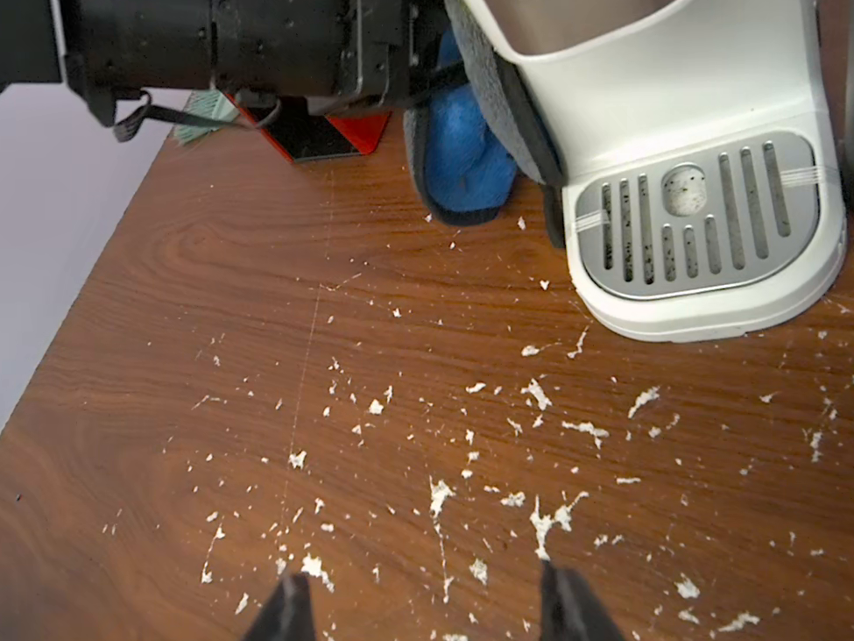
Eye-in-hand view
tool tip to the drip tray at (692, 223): 223 millimeters
